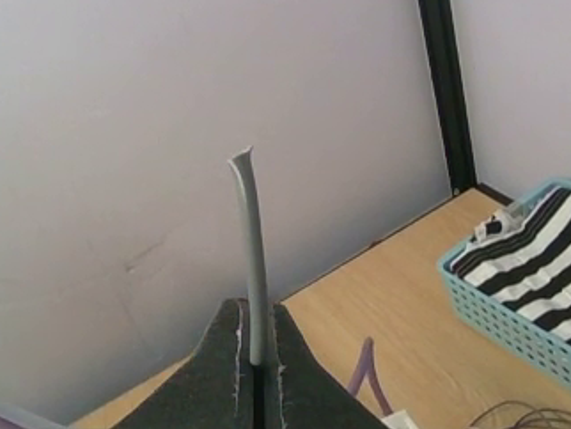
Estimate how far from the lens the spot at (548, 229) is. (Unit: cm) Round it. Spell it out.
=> Eighty-one centimetres
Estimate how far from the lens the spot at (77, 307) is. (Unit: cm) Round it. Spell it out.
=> Eighty-seven centimetres
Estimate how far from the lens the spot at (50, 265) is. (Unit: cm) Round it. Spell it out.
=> Eighty-three centimetres
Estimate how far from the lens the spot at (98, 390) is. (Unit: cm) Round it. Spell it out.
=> Ninety-four centimetres
